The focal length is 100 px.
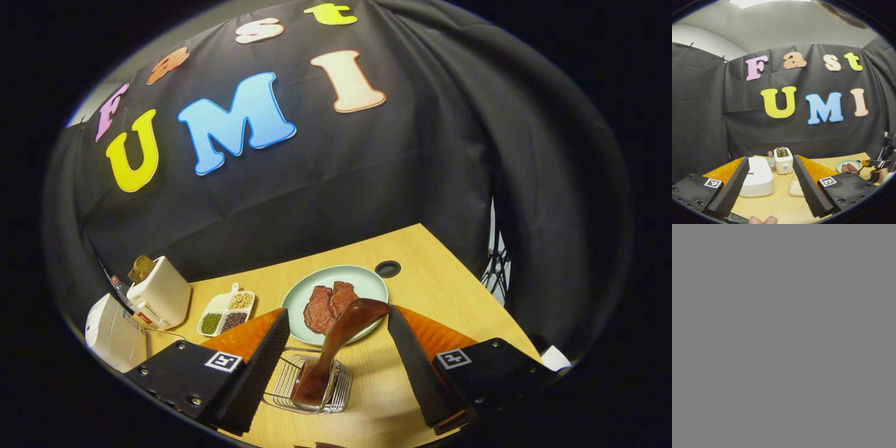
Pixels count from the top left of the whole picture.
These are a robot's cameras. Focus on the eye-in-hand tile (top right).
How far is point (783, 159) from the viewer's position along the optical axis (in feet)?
2.06

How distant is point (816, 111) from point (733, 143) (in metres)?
1.01

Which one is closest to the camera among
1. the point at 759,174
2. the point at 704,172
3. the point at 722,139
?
the point at 759,174

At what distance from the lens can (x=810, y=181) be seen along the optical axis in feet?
0.24

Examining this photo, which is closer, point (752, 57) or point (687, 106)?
point (687, 106)

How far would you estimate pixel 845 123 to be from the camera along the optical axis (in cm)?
79.4

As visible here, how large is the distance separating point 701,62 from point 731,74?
0.48m

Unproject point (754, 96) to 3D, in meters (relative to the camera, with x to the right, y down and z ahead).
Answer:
(-0.309, -0.198, 1.024)

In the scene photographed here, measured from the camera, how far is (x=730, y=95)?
109.0 centimetres

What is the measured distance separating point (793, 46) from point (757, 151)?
1439 mm

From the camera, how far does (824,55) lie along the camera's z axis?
2.750 ft

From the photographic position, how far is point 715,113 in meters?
0.94

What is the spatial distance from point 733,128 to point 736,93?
49.0cm

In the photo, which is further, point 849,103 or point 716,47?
point 716,47

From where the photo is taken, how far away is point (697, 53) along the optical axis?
636mm

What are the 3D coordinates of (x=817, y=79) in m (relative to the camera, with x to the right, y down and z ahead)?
(0.337, -0.355, 0.875)

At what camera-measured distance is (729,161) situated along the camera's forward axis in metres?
0.96
